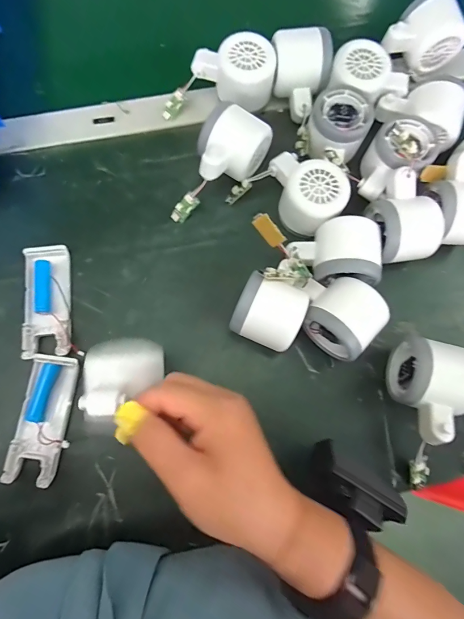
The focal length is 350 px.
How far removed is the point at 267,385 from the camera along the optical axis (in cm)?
33.5

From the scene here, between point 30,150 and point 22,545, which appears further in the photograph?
point 30,150

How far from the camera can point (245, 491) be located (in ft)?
0.66

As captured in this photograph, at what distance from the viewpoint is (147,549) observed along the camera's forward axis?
26.4cm

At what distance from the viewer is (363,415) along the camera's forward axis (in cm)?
32.1

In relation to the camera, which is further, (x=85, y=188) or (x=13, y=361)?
(x=85, y=188)

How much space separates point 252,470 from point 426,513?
115.9 cm

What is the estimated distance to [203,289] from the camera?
346 mm

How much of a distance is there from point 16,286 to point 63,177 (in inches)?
4.81

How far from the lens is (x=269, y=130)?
1.094ft

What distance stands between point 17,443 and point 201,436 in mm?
193

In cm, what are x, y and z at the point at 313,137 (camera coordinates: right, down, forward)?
(8.3, -17.5, 35.9)

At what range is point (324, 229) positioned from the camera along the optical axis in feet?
1.07

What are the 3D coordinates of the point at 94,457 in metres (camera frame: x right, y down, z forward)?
(-0.121, 0.129, 0.309)

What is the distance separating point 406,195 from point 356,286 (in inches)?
4.10

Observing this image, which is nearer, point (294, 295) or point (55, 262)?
point (294, 295)

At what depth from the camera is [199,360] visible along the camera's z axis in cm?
33.6

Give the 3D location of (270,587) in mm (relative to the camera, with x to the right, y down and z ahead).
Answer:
(26, 188, 240)

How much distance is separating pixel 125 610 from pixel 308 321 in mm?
244

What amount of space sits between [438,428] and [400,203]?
196 millimetres

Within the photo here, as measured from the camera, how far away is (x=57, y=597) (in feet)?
0.74
